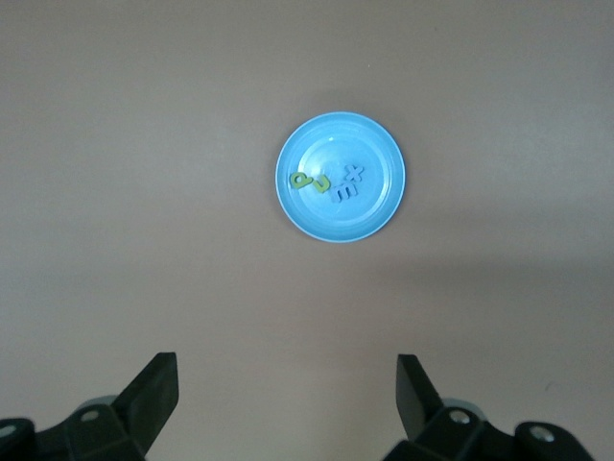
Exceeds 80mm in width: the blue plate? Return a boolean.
true

